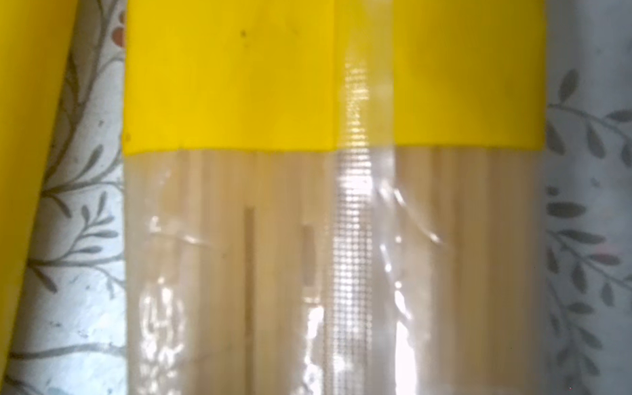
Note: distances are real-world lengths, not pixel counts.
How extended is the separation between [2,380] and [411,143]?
10.4cm

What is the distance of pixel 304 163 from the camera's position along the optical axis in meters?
0.07

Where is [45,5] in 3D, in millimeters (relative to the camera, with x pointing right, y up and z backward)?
(-52, 35, -91)

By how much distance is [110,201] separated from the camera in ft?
0.35

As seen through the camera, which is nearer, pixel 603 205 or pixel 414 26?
pixel 414 26

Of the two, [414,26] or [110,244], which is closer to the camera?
[414,26]

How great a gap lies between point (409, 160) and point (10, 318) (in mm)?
88

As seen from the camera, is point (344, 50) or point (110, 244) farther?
point (110, 244)

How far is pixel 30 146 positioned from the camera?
9.4 cm

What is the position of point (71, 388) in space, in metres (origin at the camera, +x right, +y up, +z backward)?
(-0.055, -0.040, -0.104)

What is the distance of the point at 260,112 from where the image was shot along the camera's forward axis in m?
0.07

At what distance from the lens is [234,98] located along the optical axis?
0.07 meters

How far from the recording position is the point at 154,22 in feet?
0.24

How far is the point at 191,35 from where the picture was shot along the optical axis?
71 mm

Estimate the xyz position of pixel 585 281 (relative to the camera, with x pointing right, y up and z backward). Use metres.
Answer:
(0.057, -0.017, -0.095)

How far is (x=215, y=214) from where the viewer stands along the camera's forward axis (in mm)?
68

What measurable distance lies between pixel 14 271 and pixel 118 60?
0.05m

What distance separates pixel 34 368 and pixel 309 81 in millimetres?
89

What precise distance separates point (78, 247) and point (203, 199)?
2.13 inches

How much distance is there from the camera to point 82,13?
0.11 meters

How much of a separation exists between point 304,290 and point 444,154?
1.09 inches
